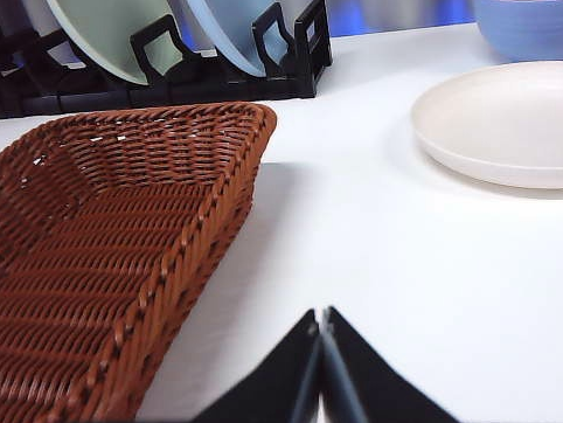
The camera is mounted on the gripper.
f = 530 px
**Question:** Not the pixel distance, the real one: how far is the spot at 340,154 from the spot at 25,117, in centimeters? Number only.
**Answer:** 45.2

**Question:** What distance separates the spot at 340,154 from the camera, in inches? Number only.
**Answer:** 18.1

